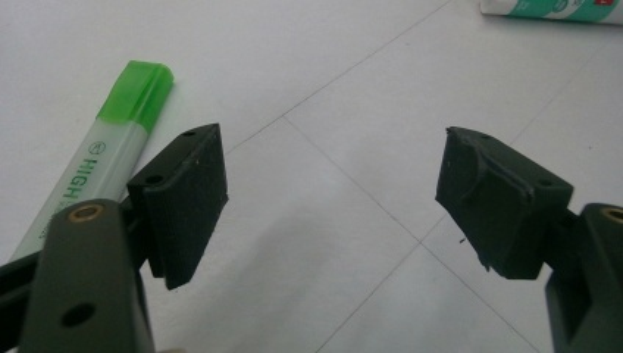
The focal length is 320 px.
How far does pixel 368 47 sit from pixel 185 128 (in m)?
0.12

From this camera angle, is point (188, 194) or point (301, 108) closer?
point (188, 194)

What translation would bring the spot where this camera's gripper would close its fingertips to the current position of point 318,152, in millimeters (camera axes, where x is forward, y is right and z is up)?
(52, -1, 8)

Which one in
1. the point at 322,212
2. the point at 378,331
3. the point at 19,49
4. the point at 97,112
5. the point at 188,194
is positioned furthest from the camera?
the point at 19,49

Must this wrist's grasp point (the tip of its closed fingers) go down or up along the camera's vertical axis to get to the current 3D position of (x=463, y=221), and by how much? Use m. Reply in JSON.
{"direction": "down", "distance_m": 0.018}

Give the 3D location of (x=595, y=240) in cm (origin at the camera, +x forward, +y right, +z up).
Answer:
(6.2, 5.5, -1.2)

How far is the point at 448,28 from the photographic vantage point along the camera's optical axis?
0.673 ft

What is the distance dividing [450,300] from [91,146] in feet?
0.55

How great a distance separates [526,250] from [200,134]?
0.09 metres

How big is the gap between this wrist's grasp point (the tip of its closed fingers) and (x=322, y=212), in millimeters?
43

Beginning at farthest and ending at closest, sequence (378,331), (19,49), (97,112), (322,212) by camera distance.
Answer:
(19,49)
(97,112)
(322,212)
(378,331)

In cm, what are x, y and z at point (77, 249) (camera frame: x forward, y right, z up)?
(6.0, -4.5, -1.4)

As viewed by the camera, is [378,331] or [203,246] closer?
[203,246]

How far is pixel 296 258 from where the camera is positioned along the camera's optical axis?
0.14 m

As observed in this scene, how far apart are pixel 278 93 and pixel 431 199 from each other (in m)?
0.10

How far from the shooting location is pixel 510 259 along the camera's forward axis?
78mm

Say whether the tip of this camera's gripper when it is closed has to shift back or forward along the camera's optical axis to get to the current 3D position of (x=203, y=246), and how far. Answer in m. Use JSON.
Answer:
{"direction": "back", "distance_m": 0.017}

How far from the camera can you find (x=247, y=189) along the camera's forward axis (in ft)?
0.49

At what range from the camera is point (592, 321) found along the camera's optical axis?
5.7 cm

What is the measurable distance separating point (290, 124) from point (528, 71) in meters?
0.15

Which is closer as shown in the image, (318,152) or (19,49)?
(318,152)

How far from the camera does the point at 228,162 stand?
0.511 feet

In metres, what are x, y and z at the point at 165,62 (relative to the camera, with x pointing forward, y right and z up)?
(0.186, -0.086, 0.067)

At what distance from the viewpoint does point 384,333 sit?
0.12 m

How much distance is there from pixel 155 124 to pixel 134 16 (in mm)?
92

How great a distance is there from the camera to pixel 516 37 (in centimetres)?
20.2

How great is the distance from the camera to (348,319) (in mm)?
124
